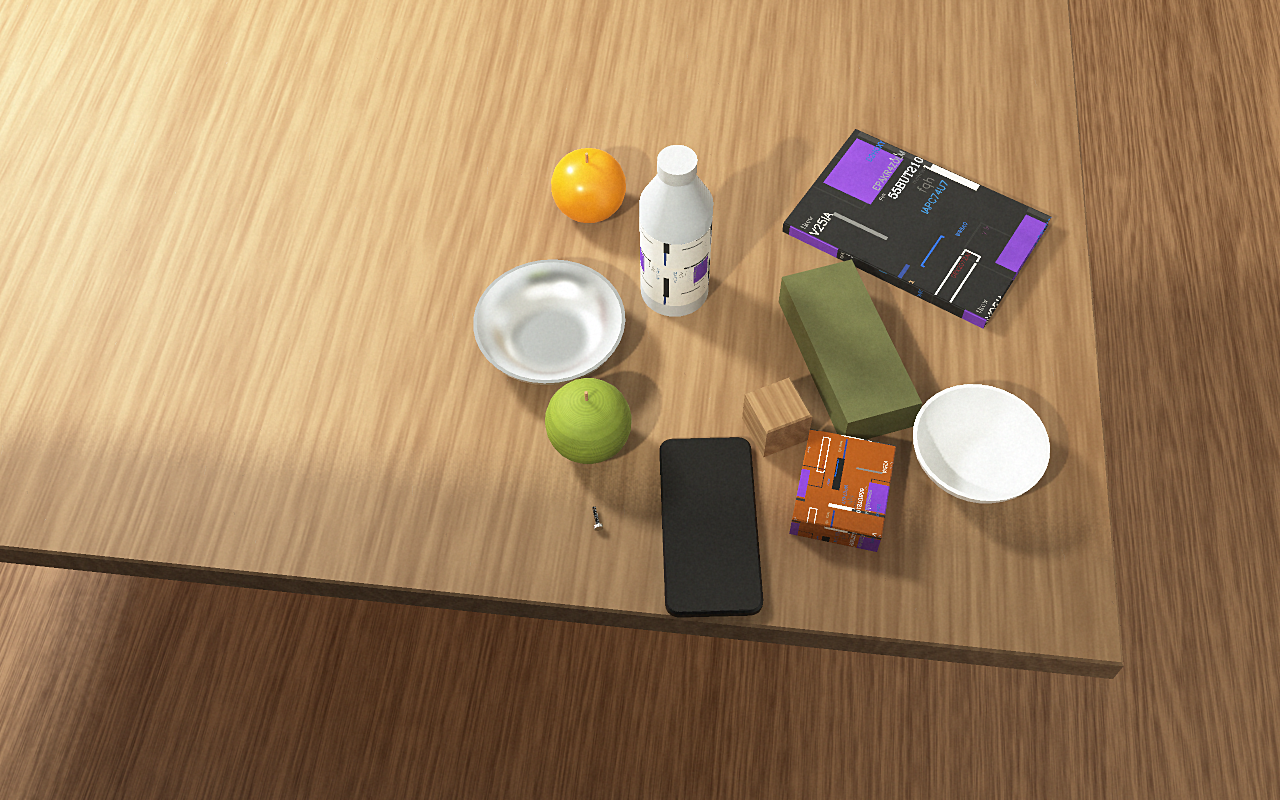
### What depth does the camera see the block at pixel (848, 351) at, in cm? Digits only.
105.0

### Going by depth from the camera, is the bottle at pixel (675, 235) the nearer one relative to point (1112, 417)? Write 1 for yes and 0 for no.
1

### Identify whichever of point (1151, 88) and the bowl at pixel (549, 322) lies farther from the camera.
point (1151, 88)

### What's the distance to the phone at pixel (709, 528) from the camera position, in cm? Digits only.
99.7

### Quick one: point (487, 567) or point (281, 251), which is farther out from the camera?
point (281, 251)

